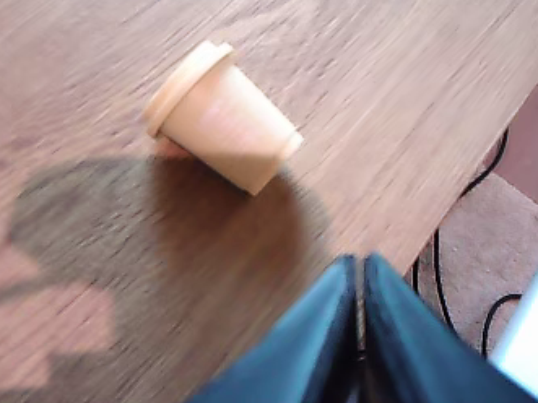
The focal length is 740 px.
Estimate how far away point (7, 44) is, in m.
0.246
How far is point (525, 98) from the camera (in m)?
0.281
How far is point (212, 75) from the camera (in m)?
0.221
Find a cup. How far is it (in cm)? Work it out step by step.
Location: (205, 108)
Edges: (170, 73), (279, 166)
Apparent size = sqrt((279 - 170)^2 + (166 - 73)^2) = 143 px
Actual size: about 4.3 cm
Depth = focal length * actual size / apparent size = 740 * 4.3 / 143 = 22.3 cm
